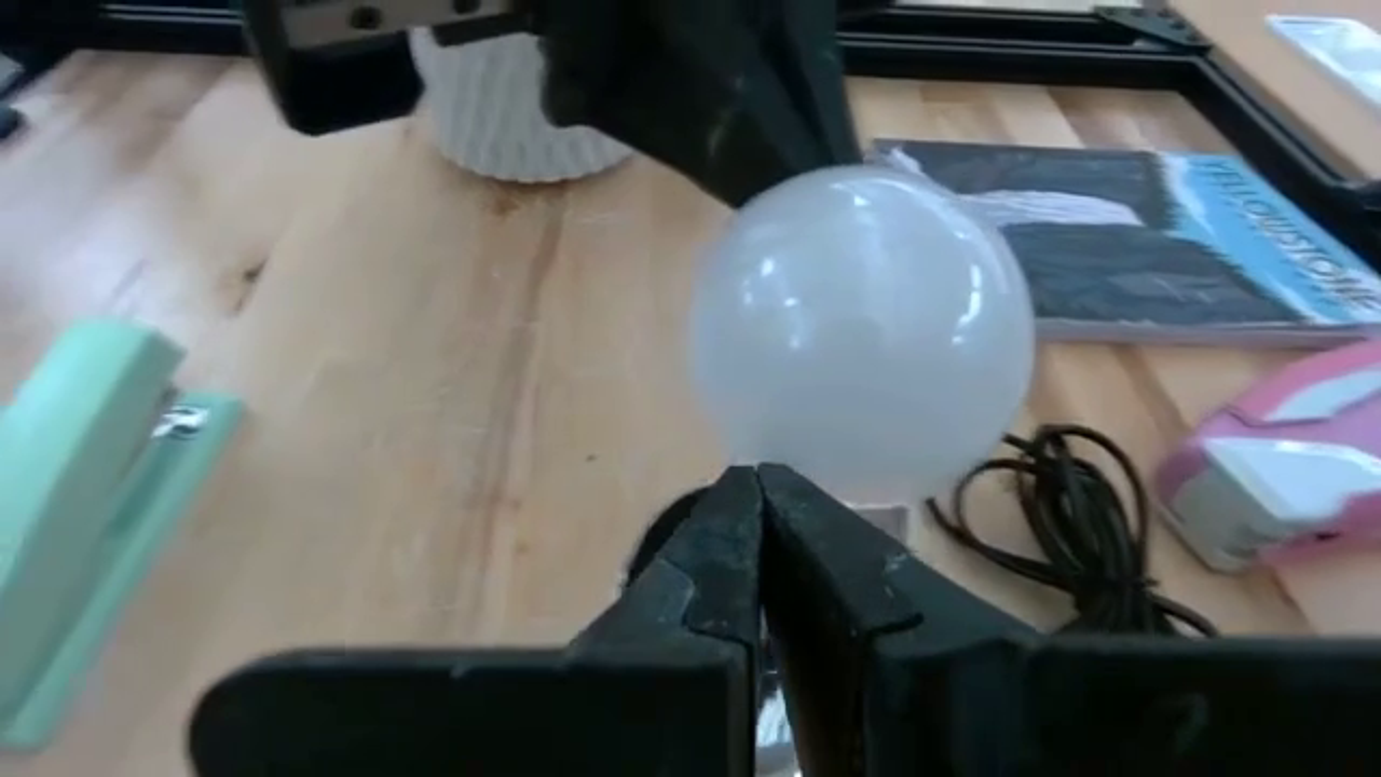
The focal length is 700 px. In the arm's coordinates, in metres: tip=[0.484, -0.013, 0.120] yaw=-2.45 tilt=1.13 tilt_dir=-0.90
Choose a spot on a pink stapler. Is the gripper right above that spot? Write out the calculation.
Pink stapler: at (1267, 486)
Where the gripper would land: (709, 744)
Offset right in the picture ≈ 0.173 m
Offset up in the picture ≈ 0.066 m
Picture right, in the arm's axes = (cos(yaw), sin(yaw)) = (cos(-2.45), sin(-2.45)) = (-0.770, -0.638)
Picture up, in the arm's axes = (-sin(yaw), cos(yaw)) = (0.638, -0.770)
Move = offset right × picture right + offset up × picture up = 0.173 × (-0.770, -0.638) + 0.066 × (0.638, -0.770) = (-0.091, -0.161) m
Goal = tip + move = (0.484, -0.013) + (-0.091, -0.161) = (0.393, -0.174) m
Length of the move = √((-0.091)² + (-0.161)²) = 0.185 m
Lined up (within 0.02 m)? 0.185 ≥ 0.02, so no
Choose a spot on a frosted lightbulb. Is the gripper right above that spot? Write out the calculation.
Frosted lightbulb: at (866, 337)
Where the gripper would land: (709, 744)
Offset right in the picture ≈ 0.019 m
Offset up in the picture ≈ 0.028 m
Picture right, in the arm's axes = (cos(yaw), sin(yaw)) = (cos(-2.45), sin(-2.45)) = (-0.770, -0.638)
Picture up, in the arm's axes = (-sin(yaw), cos(yaw)) = (0.638, -0.770)
Move = offset right × picture right + offset up × picture up = 0.019 × (-0.770, -0.638) + 0.028 × (0.638, -0.770) = (0.003, -0.034) m
Goal = tip + move = (0.484, -0.013) + (0.003, -0.034) = (0.487, -0.047) m
Length of the move = √(0.003² + (-0.034)²) = 0.034 m
Lined up (within 0.02 m)? 0.034 ≥ 0.02, so no
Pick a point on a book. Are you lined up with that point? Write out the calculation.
Book: at (1172, 255)
Where the gripper would land: (709, 744)
Offset right in the picture ≈ 0.224 m
Offset up in the picture ≈ 0.214 m
Picture right, in the arm's axes = (cos(yaw), sin(yaw)) = (cos(-2.45), sin(-2.45)) = (-0.770, -0.638)
Picture up, in the arm's axes = (-sin(yaw), cos(yaw)) = (0.638, -0.770)
Move = offset right × picture right + offset up × picture up = 0.224 × (-0.770, -0.638) + 0.214 × (0.638, -0.770) = (-0.036, -0.308) m
Goal = tip + move = (0.484, -0.013) + (-0.036, -0.308) = (0.448, -0.321) m
Length of the move = √((-0.036)² + (-0.308)²) = 0.310 m
Lined up (within 0.02 m)? 0.310 ≥ 0.02, so no
